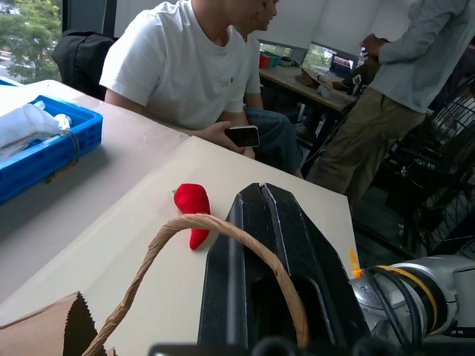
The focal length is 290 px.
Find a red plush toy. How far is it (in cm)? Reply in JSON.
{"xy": [190, 198], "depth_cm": 45.4}
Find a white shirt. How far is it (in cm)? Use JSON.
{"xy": [164, 64], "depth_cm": 75.9}
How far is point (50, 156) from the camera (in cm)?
42.2
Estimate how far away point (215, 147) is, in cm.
70.0
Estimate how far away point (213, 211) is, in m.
0.485
